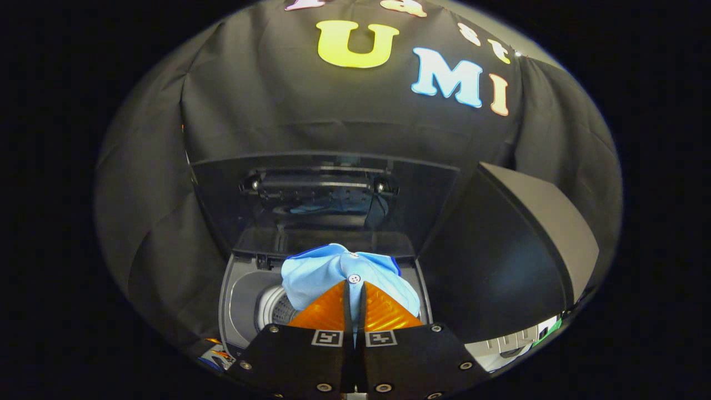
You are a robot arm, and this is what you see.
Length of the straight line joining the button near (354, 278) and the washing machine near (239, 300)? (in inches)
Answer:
~10.4 inches.
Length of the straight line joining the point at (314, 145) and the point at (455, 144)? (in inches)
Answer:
~25.1 inches.
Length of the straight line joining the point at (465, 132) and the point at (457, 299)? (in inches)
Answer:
~32.0 inches.
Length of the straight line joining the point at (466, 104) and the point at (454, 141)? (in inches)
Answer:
~9.1 inches.
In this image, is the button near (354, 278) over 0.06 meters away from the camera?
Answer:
Yes.
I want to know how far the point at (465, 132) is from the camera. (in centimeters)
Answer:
~69.1 centimeters.
